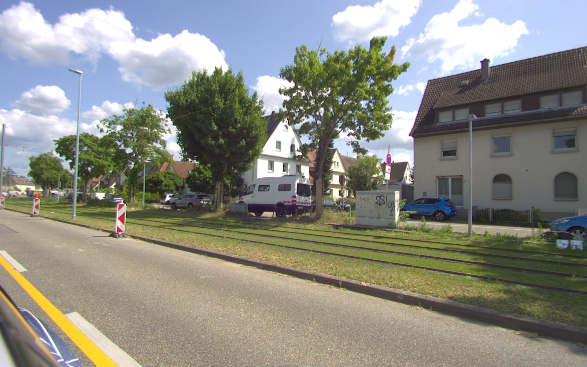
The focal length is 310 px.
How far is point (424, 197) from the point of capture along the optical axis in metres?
22.3

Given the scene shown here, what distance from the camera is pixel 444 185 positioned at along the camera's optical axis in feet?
79.3

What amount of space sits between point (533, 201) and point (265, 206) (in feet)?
57.8

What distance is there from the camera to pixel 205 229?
553 inches

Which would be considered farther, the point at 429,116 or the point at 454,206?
the point at 429,116

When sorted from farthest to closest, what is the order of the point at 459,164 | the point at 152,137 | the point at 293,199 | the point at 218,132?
the point at 152,137, the point at 459,164, the point at 218,132, the point at 293,199

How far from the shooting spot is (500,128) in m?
21.5

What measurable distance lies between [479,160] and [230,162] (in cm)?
1860

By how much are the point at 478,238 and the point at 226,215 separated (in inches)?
586

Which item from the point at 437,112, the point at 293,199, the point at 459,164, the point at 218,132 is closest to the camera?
the point at 293,199

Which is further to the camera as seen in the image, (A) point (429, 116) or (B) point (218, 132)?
(A) point (429, 116)

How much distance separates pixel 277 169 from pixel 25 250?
33.2 meters

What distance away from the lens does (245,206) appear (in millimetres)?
20044

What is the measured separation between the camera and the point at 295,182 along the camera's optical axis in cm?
1914

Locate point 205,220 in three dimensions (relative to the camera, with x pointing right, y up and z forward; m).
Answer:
(-5.38, -2.36, 19.62)

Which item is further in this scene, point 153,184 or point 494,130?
point 153,184

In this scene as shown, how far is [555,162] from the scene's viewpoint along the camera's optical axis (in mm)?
19475

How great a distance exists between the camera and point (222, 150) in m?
21.3

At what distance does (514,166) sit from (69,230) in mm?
26101

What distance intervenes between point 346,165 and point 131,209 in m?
47.3

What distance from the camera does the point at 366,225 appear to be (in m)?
14.6

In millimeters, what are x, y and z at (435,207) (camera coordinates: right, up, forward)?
(10335, -1689, 21485)

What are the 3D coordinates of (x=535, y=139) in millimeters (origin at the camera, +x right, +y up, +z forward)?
(16311, 2743, 20179)
